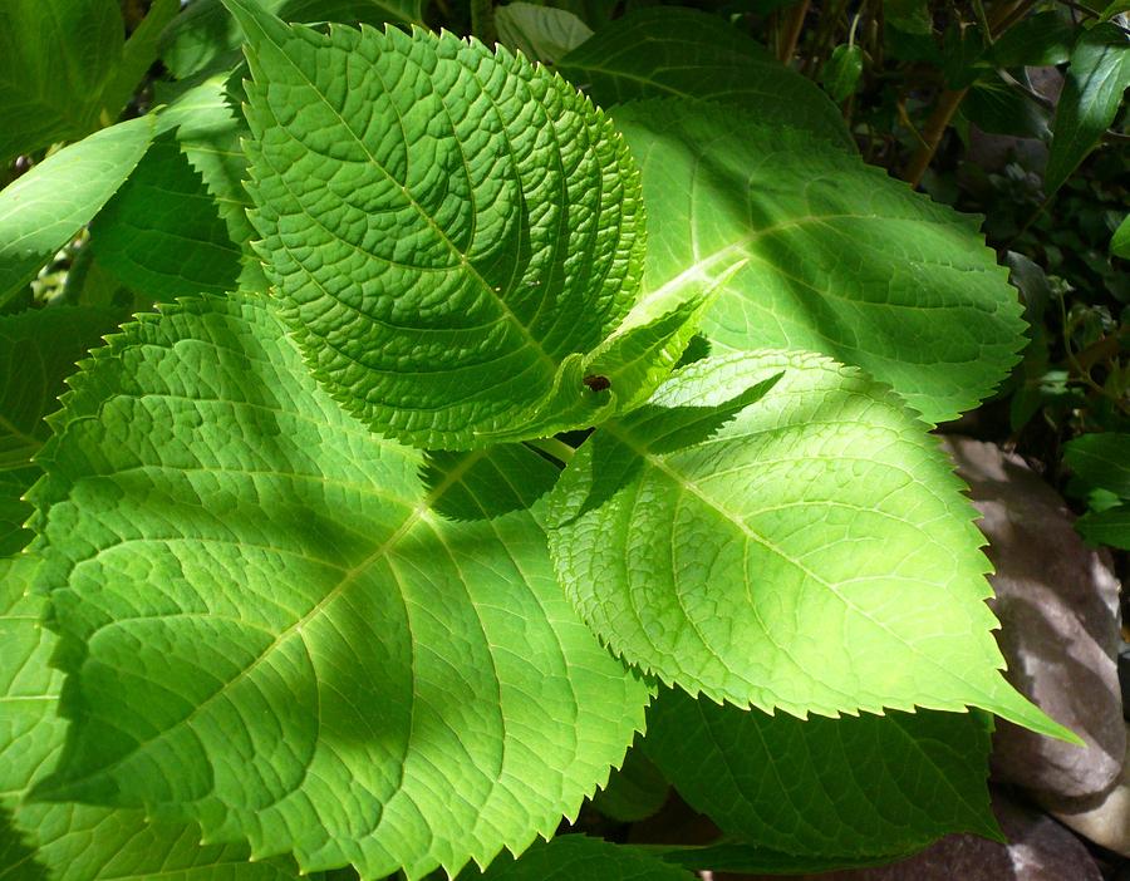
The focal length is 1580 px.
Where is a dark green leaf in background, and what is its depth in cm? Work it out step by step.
Pixel: (825, 774)
Edges: (647, 752), (986, 792)
Size in pixels = sqrt((986 - 647)**2 + (792 - 752)**2) = 341 px
Actual size ~ 9.1 cm
Distance = focal length * actual size / size in pixels = 1580 * 9.1 / 341 = 42.2 cm
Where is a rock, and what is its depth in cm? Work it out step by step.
Pixel: (1050, 629)
Edges: (995, 446), (1085, 797)
Size in pixels = sqrt((1085 - 995)**2 + (797 - 446)**2) = 362 px
Actual size ~ 12.8 cm
Distance = focal length * actual size / size in pixels = 1580 * 12.8 / 362 = 55.9 cm
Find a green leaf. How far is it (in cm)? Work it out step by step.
Pixel: (784, 545)
Edges: (576, 458), (1070, 737)
Size in pixels = sqrt((1070 - 576)**2 + (737 - 458)**2) = 567 px
Actual size ~ 13.0 cm
Distance = focal length * actual size / size in pixels = 1580 * 13.0 / 567 = 36.2 cm
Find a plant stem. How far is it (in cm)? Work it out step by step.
Pixel: (933, 134)
Edges: (909, 183), (956, 89)
Size in pixels = sqrt((956 - 909)**2 + (183 - 89)**2) = 105 px
Actual size ~ 3.8 cm
Distance = focal length * actual size / size in pixels = 1580 * 3.8 / 105 = 57.2 cm
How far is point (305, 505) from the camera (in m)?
0.357
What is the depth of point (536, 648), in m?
0.363
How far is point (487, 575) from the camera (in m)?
0.367
